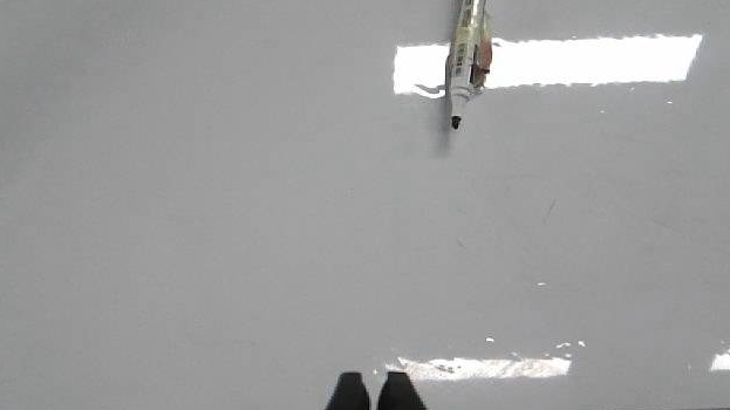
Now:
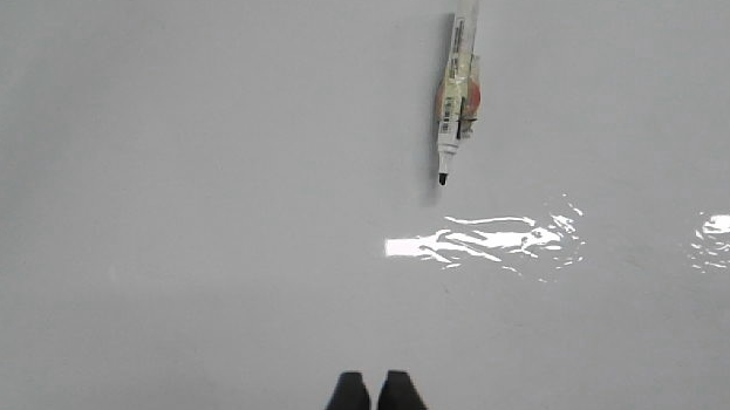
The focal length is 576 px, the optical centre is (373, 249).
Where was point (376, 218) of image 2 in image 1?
[384, 166]
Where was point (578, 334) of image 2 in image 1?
[607, 296]
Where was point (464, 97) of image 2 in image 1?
[477, 46]
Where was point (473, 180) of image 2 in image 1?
[487, 134]
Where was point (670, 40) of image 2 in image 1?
[680, 14]
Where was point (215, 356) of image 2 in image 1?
[198, 303]
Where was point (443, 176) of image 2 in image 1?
[456, 119]
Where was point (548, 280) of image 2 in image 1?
[571, 237]
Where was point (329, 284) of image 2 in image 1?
[331, 231]
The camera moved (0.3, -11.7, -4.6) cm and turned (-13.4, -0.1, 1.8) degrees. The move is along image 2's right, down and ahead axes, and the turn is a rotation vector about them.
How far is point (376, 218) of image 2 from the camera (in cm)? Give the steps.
Match in image 1: (384, 166)
Lens distortion: small
Corrected for the turn = (384, 166) rotated by (13.4, 0.1, -1.8) degrees = (381, 21)
Shift in y = 21 - 218 = -197 px
Pixels from centre = 21 - 249 = -228 px
Depth = (focal length * move down - pixels from centre * move ahead) / shift = (576 * (-11.7) - (-228) * (-4.6)) / (-197) = (-6739.2 - 1048.8) / (-197) = -7788 / (-197) = 39.5 cm
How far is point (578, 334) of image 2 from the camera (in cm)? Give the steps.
Match in image 1: (607, 296)
Lens distortion: small
Corrected for the turn = (607, 296) rotated by (13.4, 0.1, -1.8) degrees = (610, 153)
Shift in y = 153 - 334 = -181 px
Pixels from centre = 153 - 249 = -96 px
Depth = (focal length * move down - pixels from centre * move ahead) / shift = (576 * (-11.7) - (-96) * (-4.6)) / (-181) = (-6739.2 - 441.6) / (-181) = -7180.8 / (-181) = 39.7 cm
